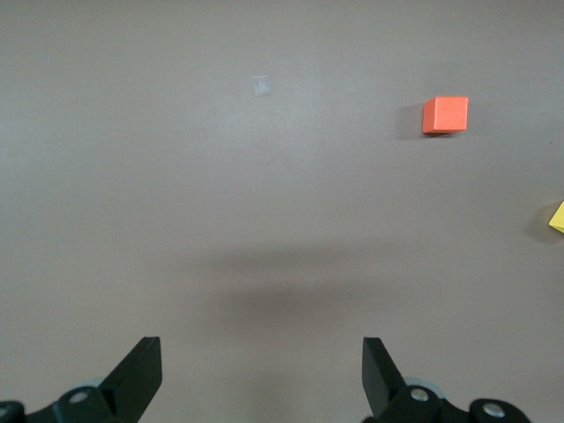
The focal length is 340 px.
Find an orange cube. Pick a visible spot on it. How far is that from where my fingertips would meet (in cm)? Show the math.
Where the fingertips would meet: pixel (263, 344), depth ≈ 16.4 cm
Orange cube: pixel (445, 114), depth ≈ 51.6 cm
Forward = object depth − fingertip depth = 51.6 − 16.4 = 35.2 cm
Right of the fingertips ≈ 25.5 cm
Down from the fingertips ≈ -21.6 cm
Distance = √(forward² + right² + down²) = √(35.2² + 25.5² + (-21.6)²) = 48.5 cm
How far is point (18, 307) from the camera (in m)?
0.61
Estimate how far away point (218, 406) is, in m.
0.63
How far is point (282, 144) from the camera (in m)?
0.57
